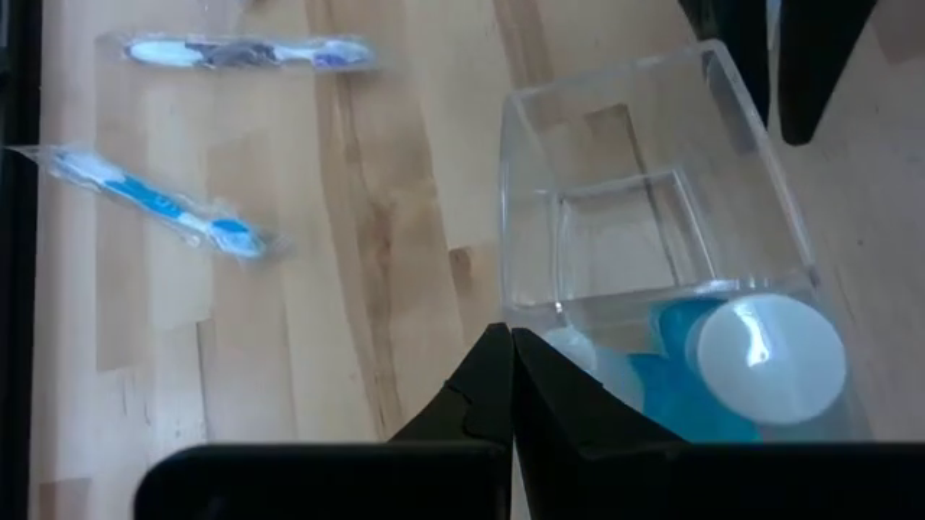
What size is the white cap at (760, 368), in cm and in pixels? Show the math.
Actual size: about 2.3 cm
Edge pixels: (725, 404), (817, 312)
Apparent size = sqrt((817 - 725)^2 + (404 - 312)^2) = 130 px
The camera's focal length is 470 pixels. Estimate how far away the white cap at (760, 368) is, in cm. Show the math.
Distance = focal length * actual size / apparent size = 470 * 2.3 / 130 = 8.3 cm
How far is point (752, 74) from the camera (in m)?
0.124
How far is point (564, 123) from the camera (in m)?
0.197
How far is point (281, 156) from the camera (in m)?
0.246
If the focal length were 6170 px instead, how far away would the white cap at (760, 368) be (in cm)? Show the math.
Distance = focal length * actual size / apparent size = 6170 * 2.3 / 130 = 109.2 cm
